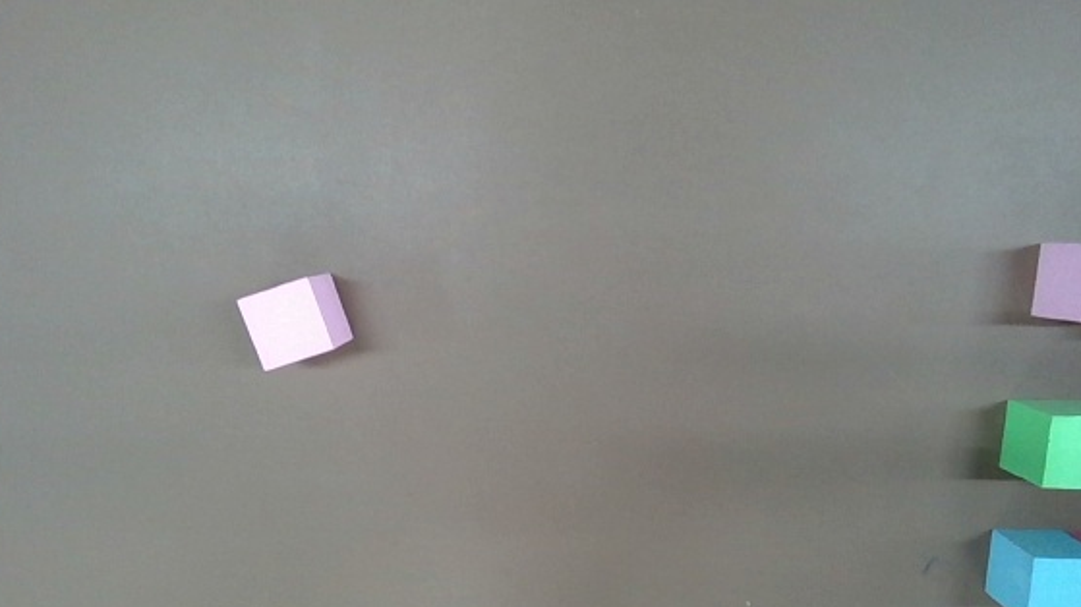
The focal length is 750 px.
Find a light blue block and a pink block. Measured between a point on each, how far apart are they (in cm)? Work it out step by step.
Light blue block: at (1045, 577), depth ≈ 59.7 cm
Pink block: at (292, 319), depth ≈ 58.4 cm
Gap across the image ≈ 63.3 cm
Depth gap = 59.7 - 58.4 = 1.3 cm
Distance = √(gap across the image² + depth gap²) = √(63.3² + 1.3²) = 63.3 cm
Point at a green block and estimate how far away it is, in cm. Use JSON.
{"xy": [1058, 445], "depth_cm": 57.7}
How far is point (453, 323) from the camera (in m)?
0.64
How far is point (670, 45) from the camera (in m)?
0.59
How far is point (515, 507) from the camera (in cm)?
66.9
